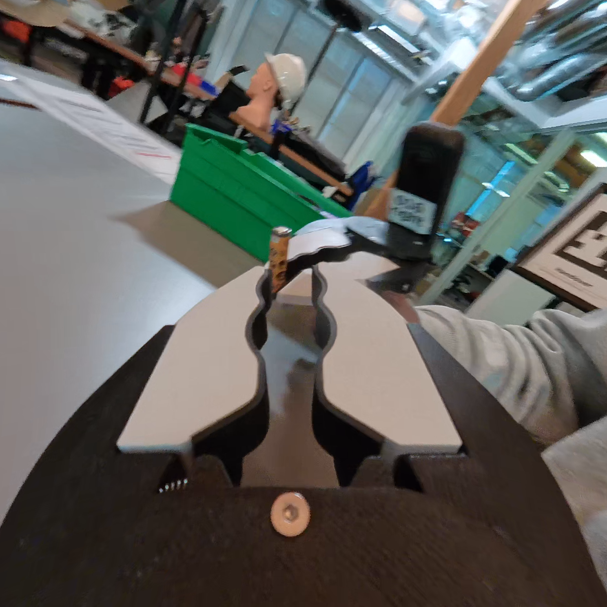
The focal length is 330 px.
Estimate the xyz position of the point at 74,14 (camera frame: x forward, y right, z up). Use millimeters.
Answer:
(2009, -1481, 1870)

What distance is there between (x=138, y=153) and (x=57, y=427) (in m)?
0.52

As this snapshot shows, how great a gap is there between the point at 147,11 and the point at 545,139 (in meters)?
4.86

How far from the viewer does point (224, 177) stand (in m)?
0.41

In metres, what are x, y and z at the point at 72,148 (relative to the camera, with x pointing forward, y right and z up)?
(0.404, -0.295, 0.198)

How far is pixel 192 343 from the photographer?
3.42 inches

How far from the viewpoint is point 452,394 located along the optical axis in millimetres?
75

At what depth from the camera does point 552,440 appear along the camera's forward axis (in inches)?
14.84

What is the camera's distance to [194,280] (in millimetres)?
315

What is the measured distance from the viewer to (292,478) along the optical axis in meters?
0.20

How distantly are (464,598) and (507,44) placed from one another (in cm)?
333.7

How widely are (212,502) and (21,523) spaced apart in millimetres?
31

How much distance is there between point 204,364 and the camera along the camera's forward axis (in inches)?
3.18

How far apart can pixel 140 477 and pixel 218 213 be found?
414 millimetres

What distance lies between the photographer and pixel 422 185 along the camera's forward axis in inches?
9.76

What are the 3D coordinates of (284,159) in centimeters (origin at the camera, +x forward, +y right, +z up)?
(174.9, -10.3, 78.7)

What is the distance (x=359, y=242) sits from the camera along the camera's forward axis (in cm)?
25.6

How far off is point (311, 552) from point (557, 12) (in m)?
3.40
